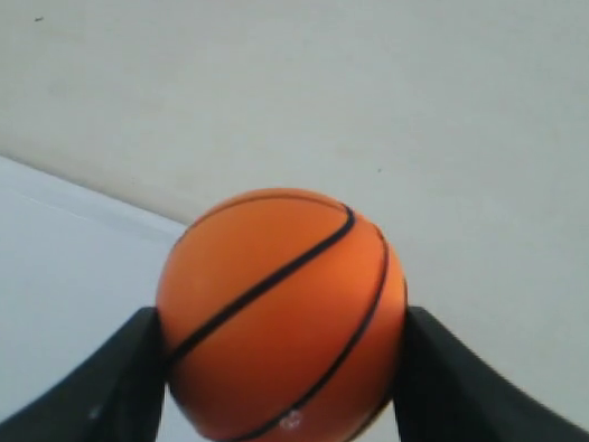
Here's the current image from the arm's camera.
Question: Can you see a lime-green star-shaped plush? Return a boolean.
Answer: false

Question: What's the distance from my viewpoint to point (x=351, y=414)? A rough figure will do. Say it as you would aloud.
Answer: ten centimetres

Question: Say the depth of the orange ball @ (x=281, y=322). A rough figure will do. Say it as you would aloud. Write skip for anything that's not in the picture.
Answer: ten centimetres

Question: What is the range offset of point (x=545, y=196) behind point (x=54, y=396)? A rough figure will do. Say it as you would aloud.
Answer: twenty-five centimetres

